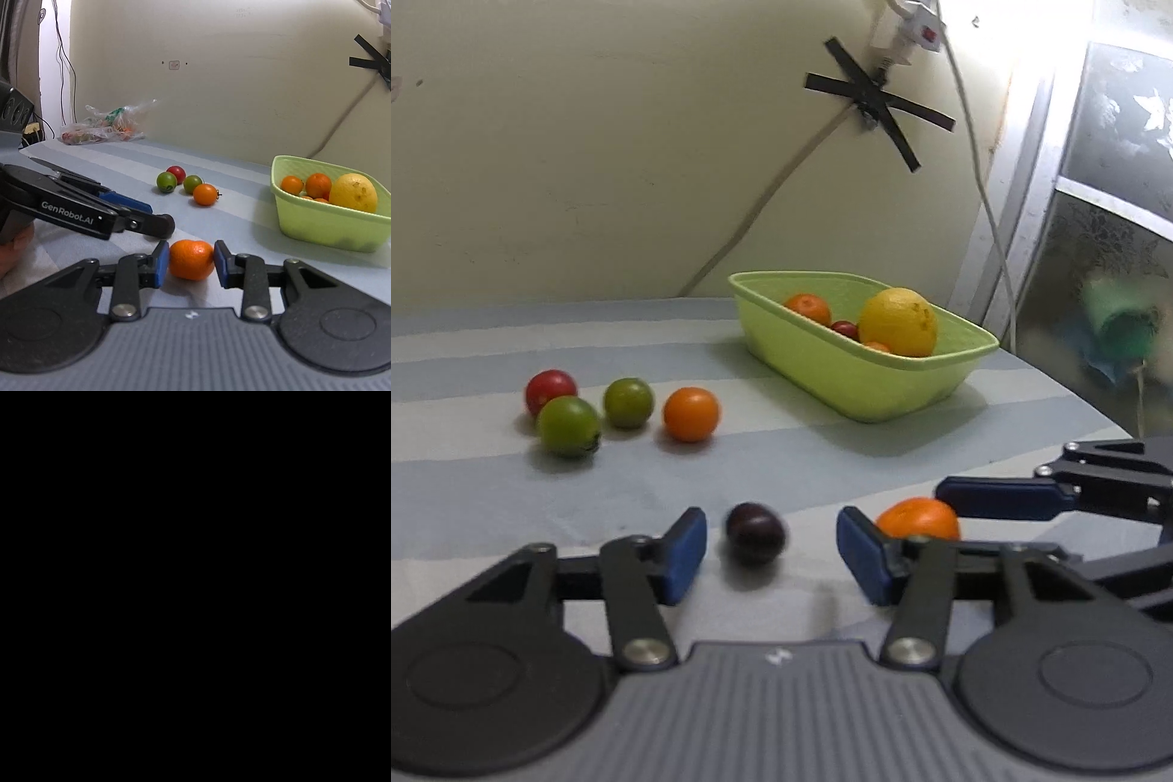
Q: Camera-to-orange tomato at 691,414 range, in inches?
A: I'd say 8.7 inches.
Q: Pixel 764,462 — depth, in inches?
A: I'd say 9.1 inches.
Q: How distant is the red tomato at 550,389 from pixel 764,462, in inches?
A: About 4.7 inches apart.
